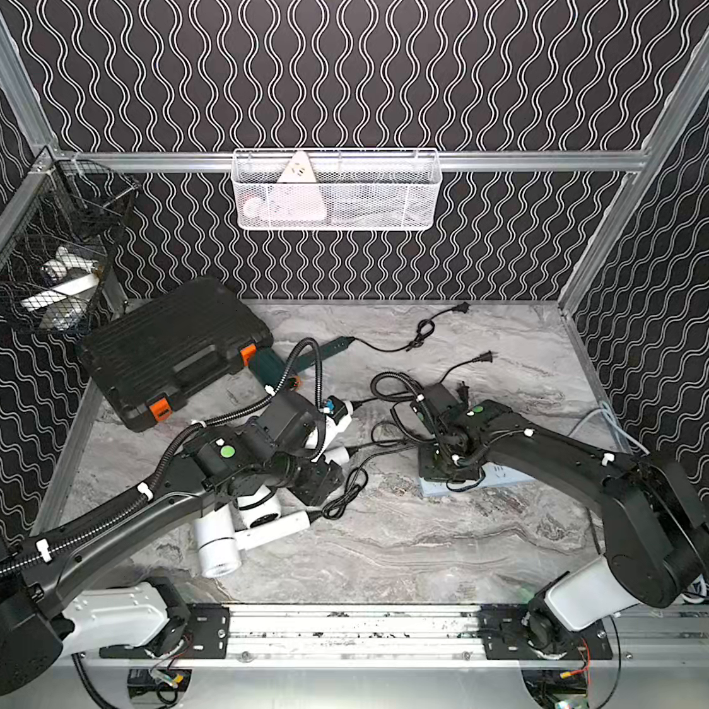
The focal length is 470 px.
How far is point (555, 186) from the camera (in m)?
1.020
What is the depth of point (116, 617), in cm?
55.2
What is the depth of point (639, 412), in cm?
98.3
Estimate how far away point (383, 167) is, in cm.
93.4
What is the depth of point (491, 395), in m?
1.055
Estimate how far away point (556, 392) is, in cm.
105.8
